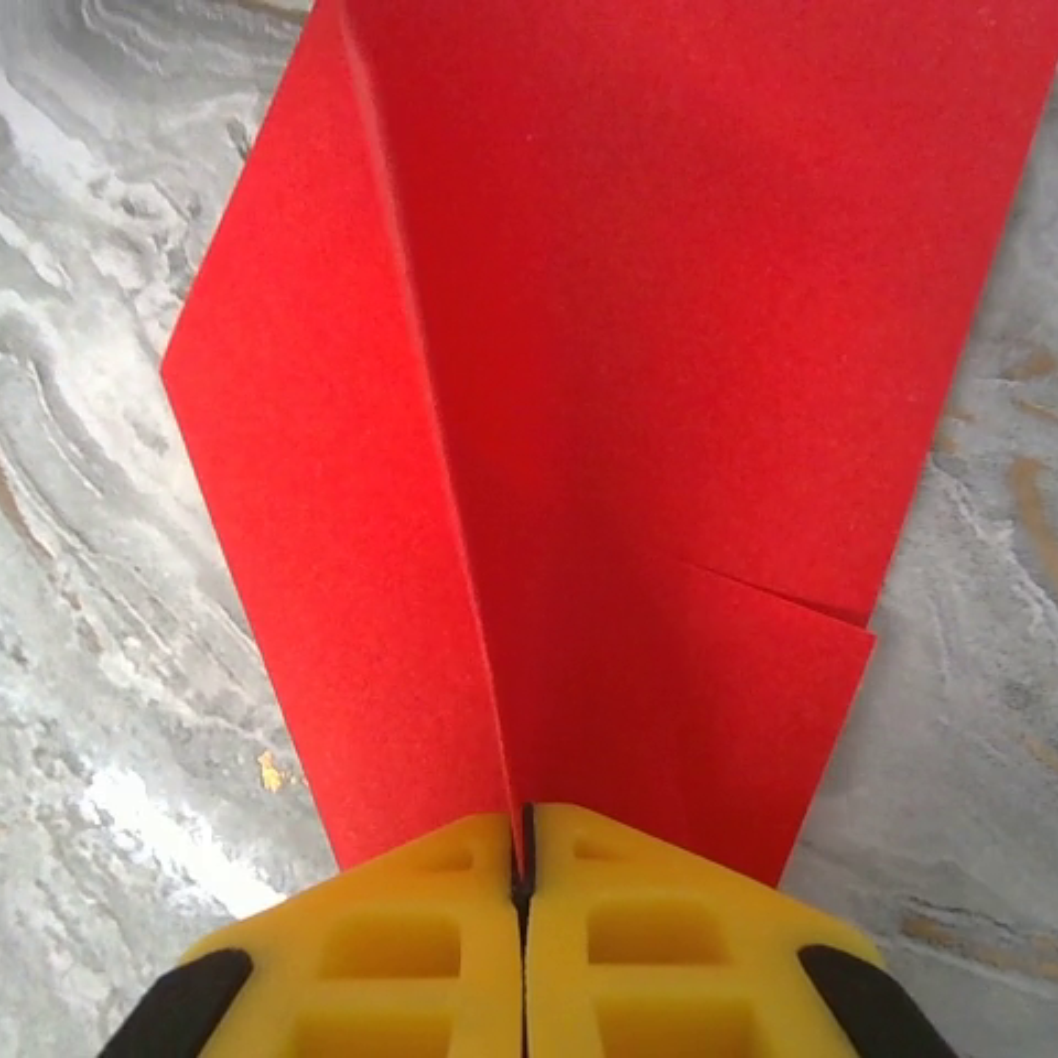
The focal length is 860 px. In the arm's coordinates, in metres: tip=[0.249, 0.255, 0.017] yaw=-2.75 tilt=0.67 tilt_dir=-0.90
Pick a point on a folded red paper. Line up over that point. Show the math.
Folded red paper: at (644, 375)
Spot straight below the gripper: (532, 849)
Offset right in the image ≈ 0.015 m
Offset up in the image ≈ 0.053 m
Image right, in the arm's axes = (cos(yaw), sin(yaw)) = (cos(-2.75), sin(-2.75)) = (-0.924, -0.382)
Image up, in the arm's axes = (-sin(yaw), cos(yaw)) = (0.382, -0.924)
Move = offset right × image right + offset up × image up = 0.015 × (-0.924, -0.382) + 0.053 × (0.382, -0.924) = (0.006, -0.055) m
Goal = tip + move = (0.249, 0.255) + (0.006, -0.055) = (0.255, 0.200) m
Distance to move = √(0.006² + (-0.055)²) = 0.055 m
Lined up before the move (within 0.02 m)? 0.055 ≥ 0.02, so no
